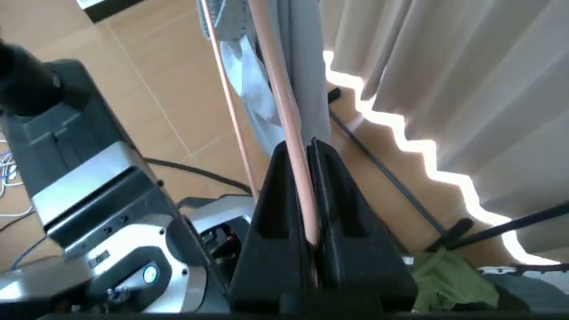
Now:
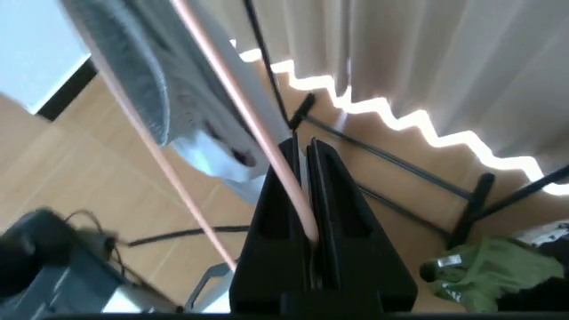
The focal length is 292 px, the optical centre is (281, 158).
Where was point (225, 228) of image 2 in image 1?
[212, 175]
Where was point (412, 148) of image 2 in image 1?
[410, 172]
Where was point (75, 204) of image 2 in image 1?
hidden
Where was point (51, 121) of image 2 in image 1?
[93, 22]
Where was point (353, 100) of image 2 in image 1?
[374, 108]
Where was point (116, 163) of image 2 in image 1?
[137, 81]
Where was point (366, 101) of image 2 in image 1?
[385, 114]
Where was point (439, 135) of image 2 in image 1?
[438, 169]
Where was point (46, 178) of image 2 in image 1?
hidden
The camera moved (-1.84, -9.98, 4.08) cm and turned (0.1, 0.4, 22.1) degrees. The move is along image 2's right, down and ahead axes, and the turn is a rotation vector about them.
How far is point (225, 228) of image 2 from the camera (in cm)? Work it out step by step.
Match in image 1: (212, 175)
Lens distortion: small
With the camera's turn undone = (212, 175) rotated by (-0.1, -0.4, -22.1) degrees = (221, 201)
Shift in y = 201 - 228 = -27 px
Pixels from centre = 201 - 158 = 43 px
Depth = (focal length · move down - pixels from centre · move ahead) / shift = (292 · (-9.98) - 43 · 4.08) / (-27) = (-2914.16 - 175.44) / (-27) = -3089.6 / (-27) = 114.4 cm
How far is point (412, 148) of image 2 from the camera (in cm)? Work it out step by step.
Match in image 1: (410, 172)
Lens distortion: small
With the camera's turn undone = (410, 172) rotated by (-0.1, -0.4, -22.1) degrees = (404, 123)
Shift in y = 123 - 148 = -25 px
Pixels from centre = 123 - 158 = -35 px
Depth = (focal length · move down - pixels from centre · move ahead) / shift = (292 · (-9.98) - (-35) · 4.08) / (-25) = (-2914.16 - (-142.8)) / (-25) = -2771.36 / (-25) = 110.9 cm
